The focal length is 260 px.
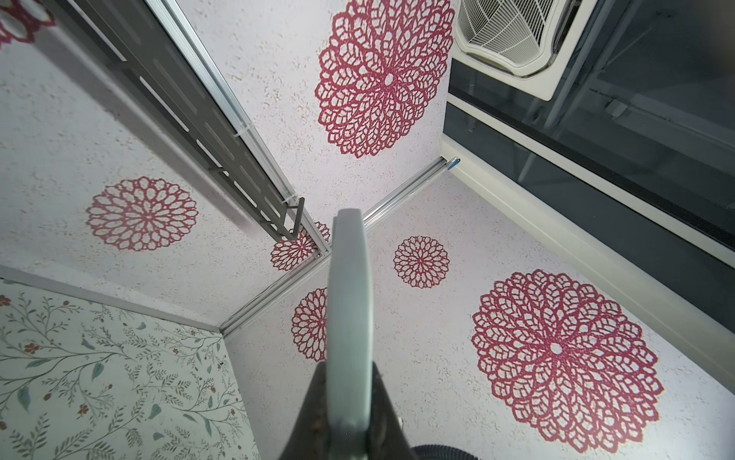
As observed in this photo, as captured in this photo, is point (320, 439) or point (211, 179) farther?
point (211, 179)

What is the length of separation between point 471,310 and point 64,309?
0.874 metres

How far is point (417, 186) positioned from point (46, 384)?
93.0 centimetres

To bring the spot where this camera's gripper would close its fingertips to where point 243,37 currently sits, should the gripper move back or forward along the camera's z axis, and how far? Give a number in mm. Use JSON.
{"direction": "forward", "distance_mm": 299}

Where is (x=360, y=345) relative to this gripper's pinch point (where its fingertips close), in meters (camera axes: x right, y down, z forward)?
(0.003, -0.022, -0.029)

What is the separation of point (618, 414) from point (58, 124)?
1138 millimetres

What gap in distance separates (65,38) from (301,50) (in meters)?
0.300

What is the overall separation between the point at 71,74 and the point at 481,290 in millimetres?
913

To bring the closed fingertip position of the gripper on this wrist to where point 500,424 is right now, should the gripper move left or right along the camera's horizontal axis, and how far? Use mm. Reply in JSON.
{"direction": "right", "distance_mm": 357}

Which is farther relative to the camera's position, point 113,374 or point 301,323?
point 301,323

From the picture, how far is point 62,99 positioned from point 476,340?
911mm

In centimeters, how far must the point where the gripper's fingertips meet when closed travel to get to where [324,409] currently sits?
2.6

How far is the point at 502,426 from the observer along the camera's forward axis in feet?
1.988

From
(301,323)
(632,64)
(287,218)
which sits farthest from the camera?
(632,64)

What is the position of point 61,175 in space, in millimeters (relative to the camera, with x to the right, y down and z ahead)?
(-423, -73, 378)

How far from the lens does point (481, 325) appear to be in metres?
0.709

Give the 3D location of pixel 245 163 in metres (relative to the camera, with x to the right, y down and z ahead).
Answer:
(-0.191, -0.110, 0.472)

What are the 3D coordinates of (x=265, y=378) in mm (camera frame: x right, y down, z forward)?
(-253, 421, 772)

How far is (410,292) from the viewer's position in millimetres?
791

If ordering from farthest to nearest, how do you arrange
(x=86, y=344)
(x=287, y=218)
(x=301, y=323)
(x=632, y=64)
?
(x=632, y=64) > (x=301, y=323) > (x=287, y=218) > (x=86, y=344)

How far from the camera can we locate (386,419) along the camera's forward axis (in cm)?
6.7

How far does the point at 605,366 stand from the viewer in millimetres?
613

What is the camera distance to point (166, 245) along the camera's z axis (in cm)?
55.5

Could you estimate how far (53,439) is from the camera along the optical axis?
0.316 m

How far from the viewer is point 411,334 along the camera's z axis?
0.738 meters

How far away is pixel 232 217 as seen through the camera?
1.998 ft
